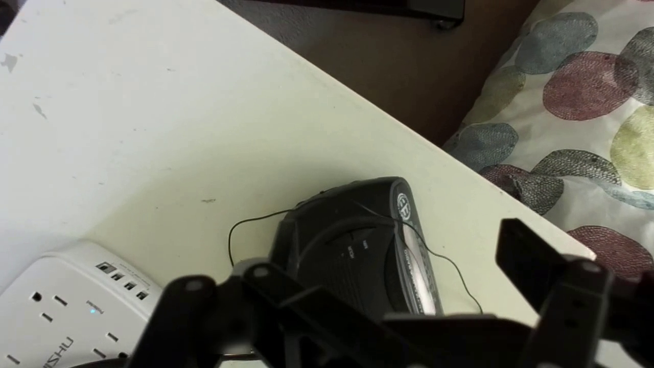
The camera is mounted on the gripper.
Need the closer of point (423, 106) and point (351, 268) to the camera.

point (351, 268)

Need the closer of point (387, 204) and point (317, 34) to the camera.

point (387, 204)

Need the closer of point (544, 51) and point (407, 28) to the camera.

point (544, 51)

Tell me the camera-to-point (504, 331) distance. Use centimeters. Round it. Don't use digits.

nine centimetres

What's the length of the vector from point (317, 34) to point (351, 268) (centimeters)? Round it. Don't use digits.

eighty-two centimetres

